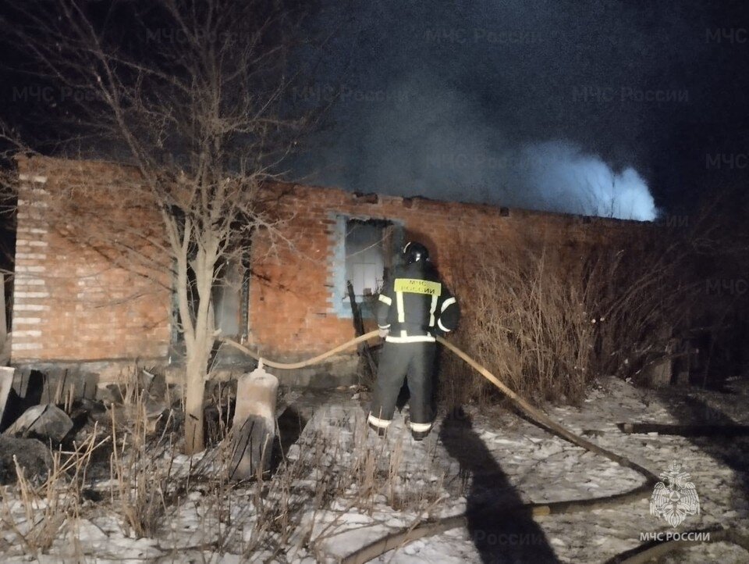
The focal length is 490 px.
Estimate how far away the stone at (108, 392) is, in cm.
648.8
